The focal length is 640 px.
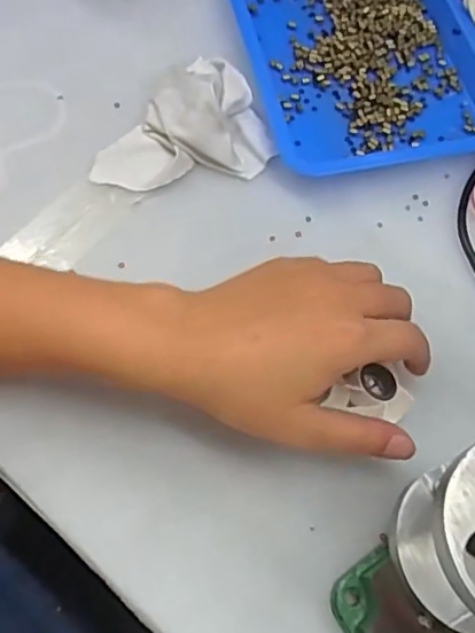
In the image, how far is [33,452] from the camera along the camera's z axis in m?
0.365

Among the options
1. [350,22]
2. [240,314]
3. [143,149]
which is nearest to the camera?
[240,314]

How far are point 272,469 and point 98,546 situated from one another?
99mm

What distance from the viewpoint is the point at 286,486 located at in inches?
14.09

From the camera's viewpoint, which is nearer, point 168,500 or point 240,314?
point 240,314

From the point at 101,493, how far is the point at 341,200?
9.35 inches

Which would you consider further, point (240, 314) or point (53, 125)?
point (53, 125)

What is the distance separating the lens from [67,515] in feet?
1.164

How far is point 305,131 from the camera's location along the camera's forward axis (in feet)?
1.474

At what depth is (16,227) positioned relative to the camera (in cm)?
42.1

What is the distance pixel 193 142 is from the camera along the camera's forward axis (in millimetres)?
423

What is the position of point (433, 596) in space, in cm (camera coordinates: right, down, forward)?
(9.0, 12.9, 30.5)

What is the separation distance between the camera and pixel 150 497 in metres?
0.351

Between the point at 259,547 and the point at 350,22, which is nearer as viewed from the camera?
the point at 259,547

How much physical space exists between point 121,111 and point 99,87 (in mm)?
25

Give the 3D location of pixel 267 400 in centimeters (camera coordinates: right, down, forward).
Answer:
(1.5, 4.0, 31.3)

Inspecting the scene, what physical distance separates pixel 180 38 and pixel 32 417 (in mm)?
287

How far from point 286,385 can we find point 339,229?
151mm

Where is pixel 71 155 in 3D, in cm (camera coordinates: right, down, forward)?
(-11.3, -11.0, 43.6)

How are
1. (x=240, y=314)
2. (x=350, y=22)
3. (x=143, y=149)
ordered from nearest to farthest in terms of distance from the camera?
(x=240, y=314) < (x=143, y=149) < (x=350, y=22)

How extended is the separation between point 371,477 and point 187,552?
0.106 m

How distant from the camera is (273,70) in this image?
1.527 ft

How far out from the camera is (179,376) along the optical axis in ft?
1.029
